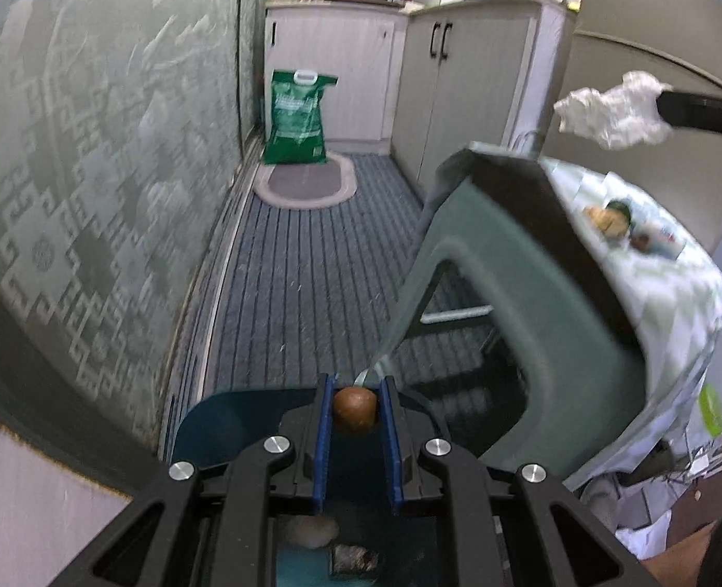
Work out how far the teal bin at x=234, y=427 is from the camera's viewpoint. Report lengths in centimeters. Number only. 26.0
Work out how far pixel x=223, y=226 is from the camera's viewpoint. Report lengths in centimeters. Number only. 72.4
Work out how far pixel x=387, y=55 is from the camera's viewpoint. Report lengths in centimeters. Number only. 109.3
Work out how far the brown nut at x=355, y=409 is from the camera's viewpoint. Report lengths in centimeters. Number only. 10.8
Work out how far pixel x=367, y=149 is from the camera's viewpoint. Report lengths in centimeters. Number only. 142.4
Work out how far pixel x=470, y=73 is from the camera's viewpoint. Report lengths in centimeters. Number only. 64.5
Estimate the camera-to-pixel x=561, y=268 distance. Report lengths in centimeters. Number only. 16.6
